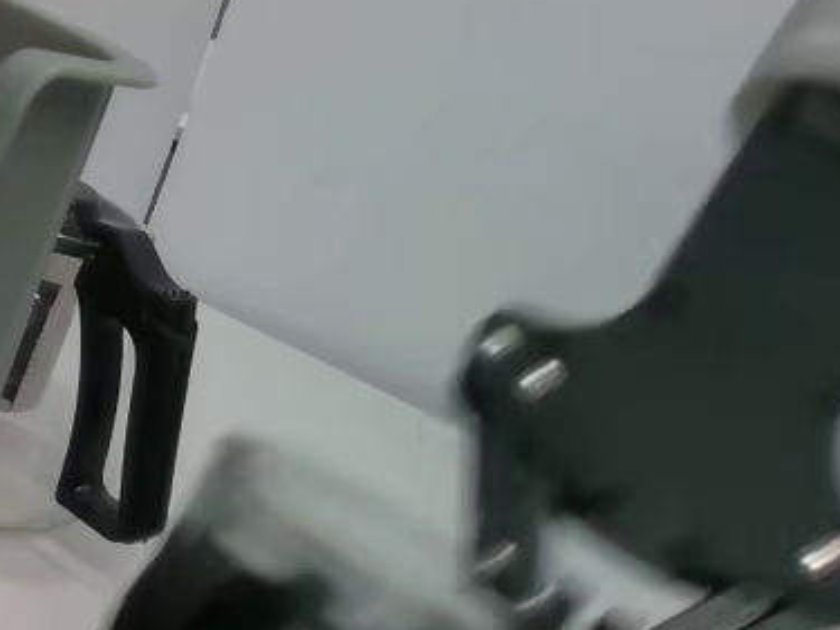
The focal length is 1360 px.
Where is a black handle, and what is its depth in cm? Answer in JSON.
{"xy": [131, 294], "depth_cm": 45.9}
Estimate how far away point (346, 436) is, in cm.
74.9
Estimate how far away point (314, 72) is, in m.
0.859
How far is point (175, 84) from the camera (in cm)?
86.8
